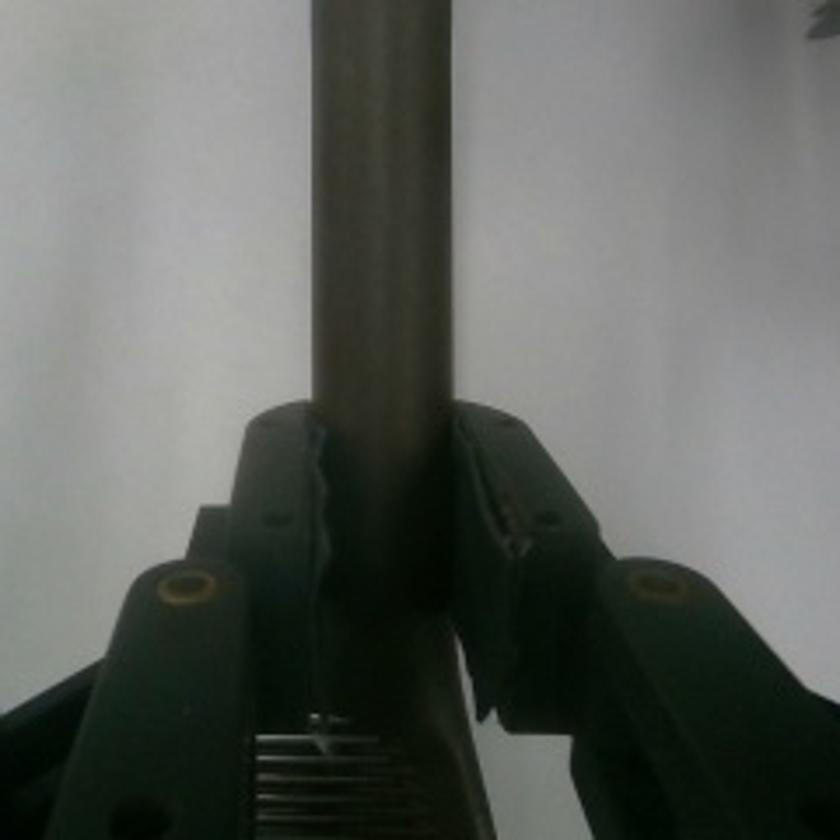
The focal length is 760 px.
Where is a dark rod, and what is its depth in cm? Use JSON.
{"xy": [383, 40], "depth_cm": 7.9}
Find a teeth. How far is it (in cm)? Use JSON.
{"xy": [337, 782], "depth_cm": 8.0}
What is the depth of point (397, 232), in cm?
7.9
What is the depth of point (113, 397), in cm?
19.3
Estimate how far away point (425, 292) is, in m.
0.08
